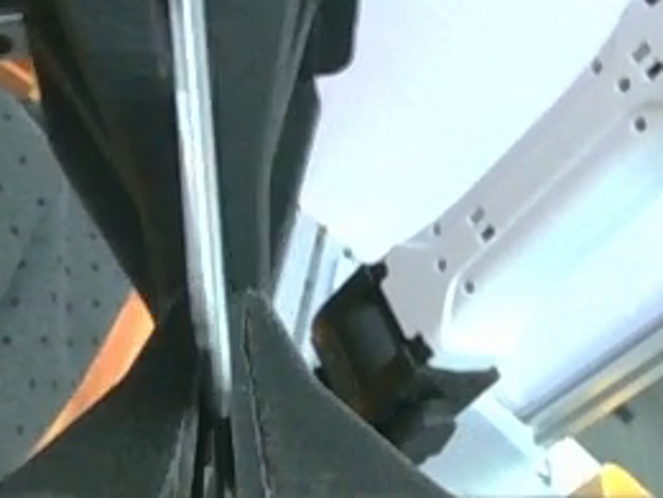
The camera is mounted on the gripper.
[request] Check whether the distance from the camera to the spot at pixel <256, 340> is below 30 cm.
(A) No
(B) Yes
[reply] B
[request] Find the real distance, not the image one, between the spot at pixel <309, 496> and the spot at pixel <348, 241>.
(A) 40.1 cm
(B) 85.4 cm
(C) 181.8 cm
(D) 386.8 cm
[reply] B
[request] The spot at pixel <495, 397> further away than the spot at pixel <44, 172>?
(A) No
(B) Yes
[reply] B
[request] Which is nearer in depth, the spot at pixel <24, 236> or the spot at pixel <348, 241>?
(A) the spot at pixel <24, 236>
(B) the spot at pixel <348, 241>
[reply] A
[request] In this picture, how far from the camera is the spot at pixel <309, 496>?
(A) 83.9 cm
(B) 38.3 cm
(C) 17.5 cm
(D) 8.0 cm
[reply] D
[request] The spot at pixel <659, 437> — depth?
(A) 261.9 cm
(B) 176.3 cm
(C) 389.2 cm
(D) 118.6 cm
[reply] C
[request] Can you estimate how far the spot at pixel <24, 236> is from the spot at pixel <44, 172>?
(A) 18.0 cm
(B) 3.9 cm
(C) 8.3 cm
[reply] B
